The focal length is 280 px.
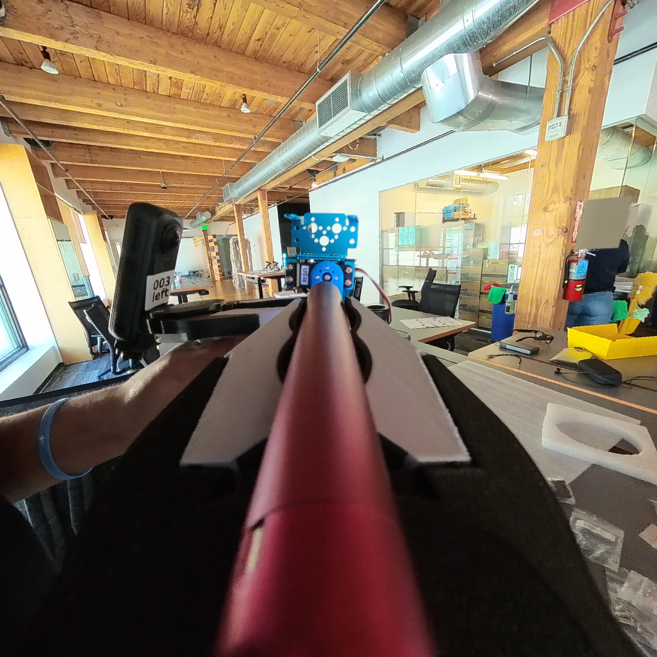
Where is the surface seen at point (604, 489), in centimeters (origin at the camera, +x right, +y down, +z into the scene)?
(33.8, 19.8, 33.8)

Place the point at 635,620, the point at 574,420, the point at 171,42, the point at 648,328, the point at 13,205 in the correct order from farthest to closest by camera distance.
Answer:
the point at 648,328
the point at 13,205
the point at 171,42
the point at 574,420
the point at 635,620

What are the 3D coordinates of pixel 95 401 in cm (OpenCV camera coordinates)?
(-19.1, 6.0, 22.7)

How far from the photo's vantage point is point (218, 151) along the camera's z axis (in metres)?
4.939

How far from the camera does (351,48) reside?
2969mm

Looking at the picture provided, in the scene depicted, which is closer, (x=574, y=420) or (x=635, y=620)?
(x=635, y=620)

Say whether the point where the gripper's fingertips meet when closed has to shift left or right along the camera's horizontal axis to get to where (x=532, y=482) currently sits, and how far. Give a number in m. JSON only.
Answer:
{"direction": "right", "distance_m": 0.044}

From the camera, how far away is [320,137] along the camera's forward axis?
359.2cm

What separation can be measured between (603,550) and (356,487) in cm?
39.8

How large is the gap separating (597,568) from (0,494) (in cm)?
52.8

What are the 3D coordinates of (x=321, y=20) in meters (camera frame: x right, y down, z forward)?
(-0.059, -2.480, 2.221)

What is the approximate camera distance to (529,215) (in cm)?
223.2

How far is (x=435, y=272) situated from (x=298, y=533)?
4491mm

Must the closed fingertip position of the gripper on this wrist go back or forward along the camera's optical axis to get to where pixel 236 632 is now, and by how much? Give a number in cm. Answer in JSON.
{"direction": "back", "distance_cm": 11.4}

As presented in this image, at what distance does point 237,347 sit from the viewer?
0.098 metres

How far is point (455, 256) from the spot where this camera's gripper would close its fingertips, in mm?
4941

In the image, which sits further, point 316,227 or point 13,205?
point 13,205

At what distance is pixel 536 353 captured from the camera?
138.6 cm

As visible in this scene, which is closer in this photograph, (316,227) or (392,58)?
(316,227)

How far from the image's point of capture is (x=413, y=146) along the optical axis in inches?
176.98

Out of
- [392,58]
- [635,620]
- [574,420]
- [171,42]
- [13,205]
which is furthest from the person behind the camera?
[13,205]

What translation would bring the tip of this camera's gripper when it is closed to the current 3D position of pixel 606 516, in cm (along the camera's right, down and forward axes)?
(31.0, 22.4, 15.4)

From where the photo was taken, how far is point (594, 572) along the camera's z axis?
0.845ft

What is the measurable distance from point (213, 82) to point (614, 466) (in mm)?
4112

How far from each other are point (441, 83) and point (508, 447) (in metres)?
3.145

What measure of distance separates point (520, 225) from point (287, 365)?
4616mm

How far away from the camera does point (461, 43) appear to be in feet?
6.671
